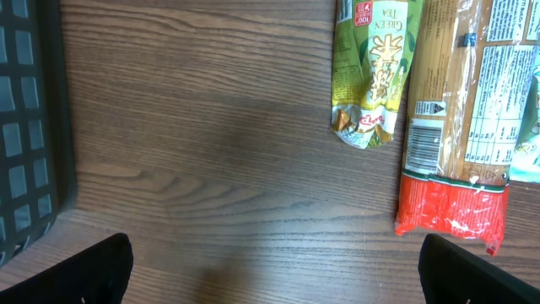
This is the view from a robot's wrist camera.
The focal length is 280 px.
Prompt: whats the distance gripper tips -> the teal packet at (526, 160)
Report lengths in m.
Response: It's 0.234m.

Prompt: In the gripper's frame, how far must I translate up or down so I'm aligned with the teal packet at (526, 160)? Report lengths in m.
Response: Go 0.027m down.

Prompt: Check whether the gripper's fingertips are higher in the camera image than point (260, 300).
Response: Yes.

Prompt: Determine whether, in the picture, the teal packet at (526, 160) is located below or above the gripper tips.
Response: In the picture, the teal packet at (526, 160) is above the gripper tips.

